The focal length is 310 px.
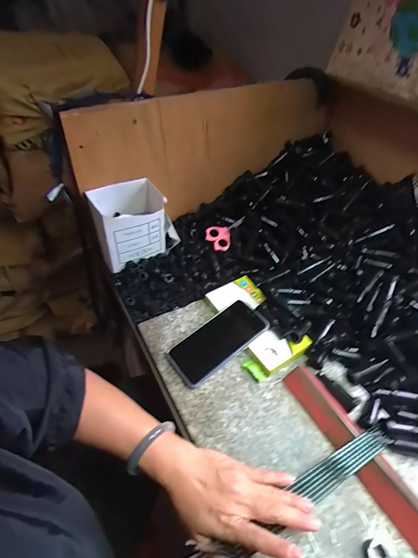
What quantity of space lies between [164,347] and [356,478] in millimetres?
314

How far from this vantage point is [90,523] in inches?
13.85

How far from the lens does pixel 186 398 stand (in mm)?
442

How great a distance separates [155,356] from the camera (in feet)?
1.59

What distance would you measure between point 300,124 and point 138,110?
1.449 feet

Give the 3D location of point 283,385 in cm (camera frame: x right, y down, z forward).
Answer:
(11.3, 16.2, 46.4)

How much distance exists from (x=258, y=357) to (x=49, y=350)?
0.29 m

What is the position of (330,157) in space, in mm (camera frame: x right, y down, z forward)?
(289, -289, 726)

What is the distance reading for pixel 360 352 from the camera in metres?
0.49

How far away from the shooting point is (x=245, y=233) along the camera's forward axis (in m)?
0.67

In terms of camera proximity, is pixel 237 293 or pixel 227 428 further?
pixel 237 293

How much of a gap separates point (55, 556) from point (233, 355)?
294mm

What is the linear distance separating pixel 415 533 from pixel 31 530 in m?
0.40

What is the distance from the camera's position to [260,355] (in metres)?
0.48

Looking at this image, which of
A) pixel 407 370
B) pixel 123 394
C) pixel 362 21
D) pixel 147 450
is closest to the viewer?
pixel 147 450

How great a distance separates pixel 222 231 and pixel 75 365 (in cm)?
41.4

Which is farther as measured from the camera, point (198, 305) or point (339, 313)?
point (198, 305)

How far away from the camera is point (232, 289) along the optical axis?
0.57m

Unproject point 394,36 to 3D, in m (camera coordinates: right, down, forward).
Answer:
(0.301, -0.394, 0.497)

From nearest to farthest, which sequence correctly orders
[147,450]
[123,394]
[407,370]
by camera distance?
[147,450], [123,394], [407,370]

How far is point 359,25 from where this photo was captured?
55.3cm

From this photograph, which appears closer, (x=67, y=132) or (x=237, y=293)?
(x=67, y=132)

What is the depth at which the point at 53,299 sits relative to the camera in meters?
1.26
